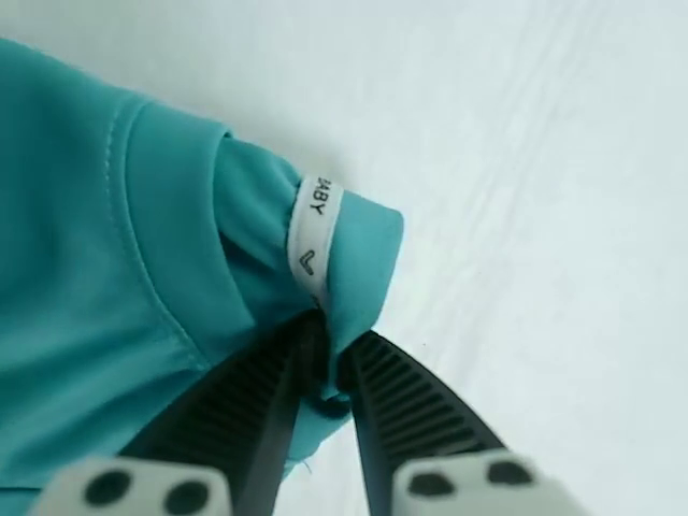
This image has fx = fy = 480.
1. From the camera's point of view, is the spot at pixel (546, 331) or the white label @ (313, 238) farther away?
the spot at pixel (546, 331)
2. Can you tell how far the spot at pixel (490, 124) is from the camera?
~15.2 centimeters
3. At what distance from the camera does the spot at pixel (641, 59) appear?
~15.7 centimeters
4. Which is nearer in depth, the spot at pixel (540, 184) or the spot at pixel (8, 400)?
the spot at pixel (8, 400)
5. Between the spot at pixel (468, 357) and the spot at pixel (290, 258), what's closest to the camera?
the spot at pixel (290, 258)
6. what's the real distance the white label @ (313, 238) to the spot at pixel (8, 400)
~9.0 centimeters
